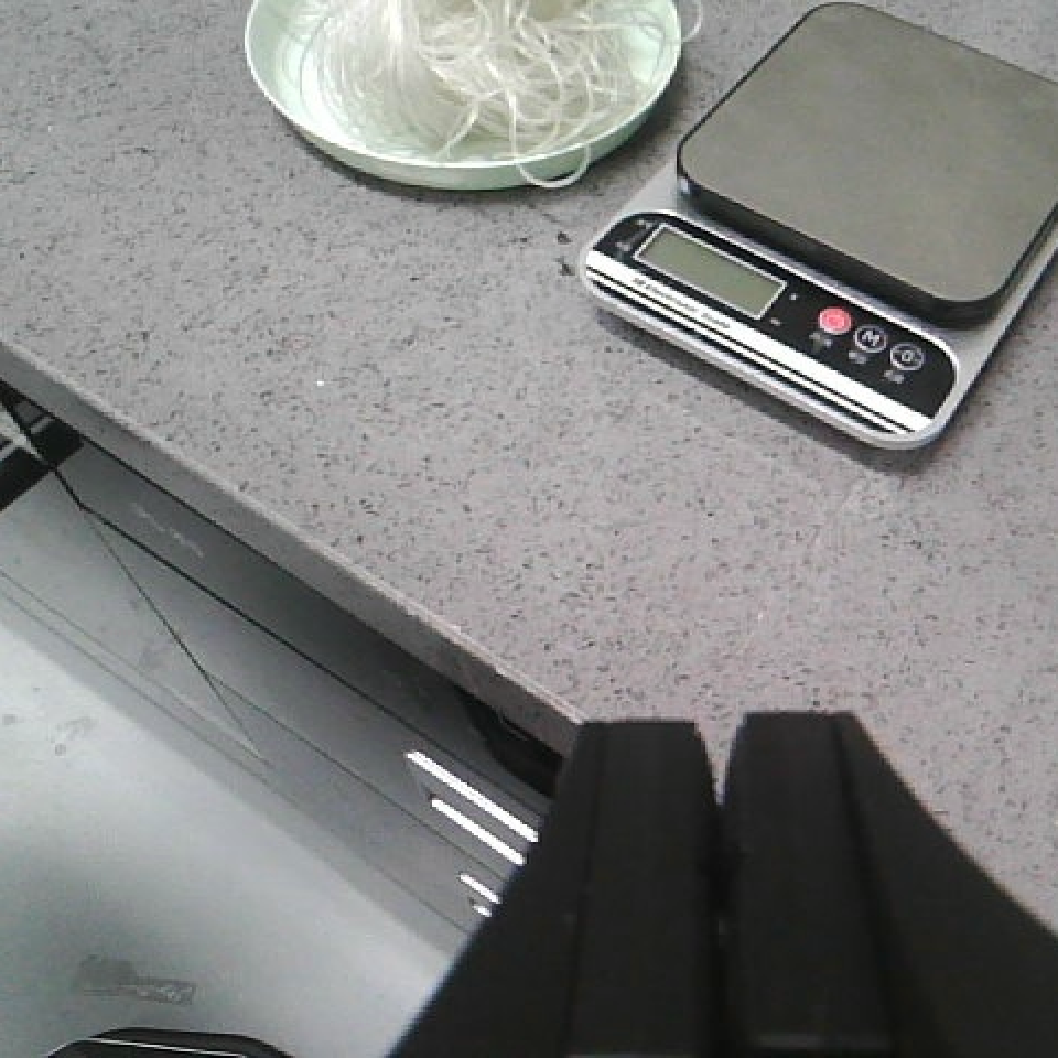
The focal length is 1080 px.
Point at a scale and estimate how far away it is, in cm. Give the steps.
Pixel: (845, 236)
Edge pixels: (706, 114), (1017, 308)
Apparent size = √((1017 - 706)² + (308 - 114)²) = 367 px
Actual size ≈ 14.1 cm
Depth = focal length × actual size / apparent size = 1080 × 14.1 / 367 = 41.5 cm
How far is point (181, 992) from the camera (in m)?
1.031
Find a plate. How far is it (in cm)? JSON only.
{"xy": [276, 42], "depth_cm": 46.6}
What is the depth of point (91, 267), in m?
0.406
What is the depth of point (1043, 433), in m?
0.400
